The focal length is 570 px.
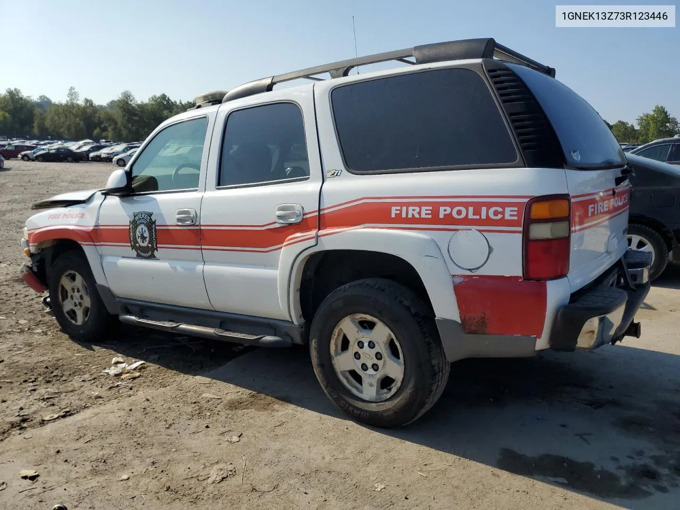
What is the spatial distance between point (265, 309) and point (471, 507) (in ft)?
5.87

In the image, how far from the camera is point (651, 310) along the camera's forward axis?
5.71 meters

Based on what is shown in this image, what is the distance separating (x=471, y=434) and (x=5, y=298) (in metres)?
5.80

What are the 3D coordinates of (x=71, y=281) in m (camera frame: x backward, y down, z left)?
(-5.23, 0.25, 2.46)

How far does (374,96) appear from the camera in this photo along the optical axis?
3.38 meters

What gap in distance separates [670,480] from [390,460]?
4.50 ft

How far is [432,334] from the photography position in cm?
312

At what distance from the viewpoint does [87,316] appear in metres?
5.16

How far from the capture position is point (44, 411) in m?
3.81

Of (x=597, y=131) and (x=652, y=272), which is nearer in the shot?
(x=597, y=131)

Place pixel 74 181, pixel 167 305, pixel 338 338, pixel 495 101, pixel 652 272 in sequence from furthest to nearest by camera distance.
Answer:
pixel 74 181
pixel 652 272
pixel 167 305
pixel 338 338
pixel 495 101

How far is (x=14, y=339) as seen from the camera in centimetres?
528

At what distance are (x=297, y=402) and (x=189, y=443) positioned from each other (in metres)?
0.78

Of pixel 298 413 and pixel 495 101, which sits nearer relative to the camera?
pixel 495 101

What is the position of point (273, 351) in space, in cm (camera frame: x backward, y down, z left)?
(-482, 82, 56)

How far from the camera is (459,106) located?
3.04 meters

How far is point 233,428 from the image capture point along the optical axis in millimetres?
3477

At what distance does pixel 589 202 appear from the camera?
119 inches

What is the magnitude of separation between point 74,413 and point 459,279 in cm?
268

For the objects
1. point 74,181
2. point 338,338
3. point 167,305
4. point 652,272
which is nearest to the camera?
point 338,338

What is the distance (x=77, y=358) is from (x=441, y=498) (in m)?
3.42

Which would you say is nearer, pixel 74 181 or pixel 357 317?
pixel 357 317

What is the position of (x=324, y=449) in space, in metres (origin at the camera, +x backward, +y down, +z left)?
(-3.20, 1.09, 0.08)
